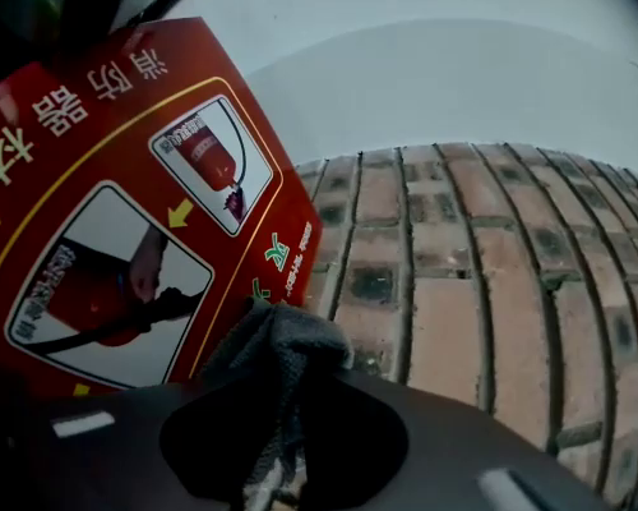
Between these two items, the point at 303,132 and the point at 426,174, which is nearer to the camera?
the point at 426,174

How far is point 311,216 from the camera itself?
176 mm

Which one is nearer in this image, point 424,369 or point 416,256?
point 424,369

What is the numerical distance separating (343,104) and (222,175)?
27.1cm

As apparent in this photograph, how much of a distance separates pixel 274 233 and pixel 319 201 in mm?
149

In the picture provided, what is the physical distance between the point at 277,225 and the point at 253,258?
34 millimetres

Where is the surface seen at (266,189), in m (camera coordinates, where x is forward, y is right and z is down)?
(0.120, -0.034, -0.044)

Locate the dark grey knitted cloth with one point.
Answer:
(271, 331)

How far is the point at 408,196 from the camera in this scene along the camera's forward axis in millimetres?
213

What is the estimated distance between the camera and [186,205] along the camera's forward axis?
0.232 ft

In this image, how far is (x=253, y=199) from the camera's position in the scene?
0.110m

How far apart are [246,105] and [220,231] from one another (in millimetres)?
86

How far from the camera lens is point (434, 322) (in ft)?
0.417

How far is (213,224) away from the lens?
8.4cm

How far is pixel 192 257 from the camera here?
7.2 centimetres

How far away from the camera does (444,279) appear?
0.473 feet

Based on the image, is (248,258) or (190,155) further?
(248,258)

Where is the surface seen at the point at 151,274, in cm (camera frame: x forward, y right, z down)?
(5.6, -6.2, 0.6)
